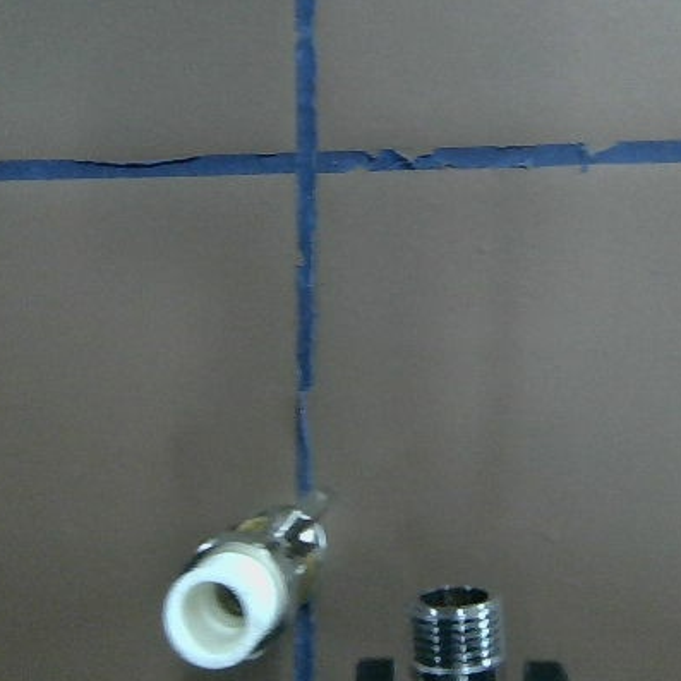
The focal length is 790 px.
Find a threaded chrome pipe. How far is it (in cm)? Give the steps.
Position in the image: (455, 618)
Endpoints: (414, 640), (503, 640)
Apparent size = 503 - 414 = 89 px
Real size ≈ 2.0 cm
Depth = focal length * real size / apparent size = 790 * 2.0 / 89 = 17.8 cm
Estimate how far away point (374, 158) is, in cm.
36.1
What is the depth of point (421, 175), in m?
0.357
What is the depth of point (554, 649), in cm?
33.6
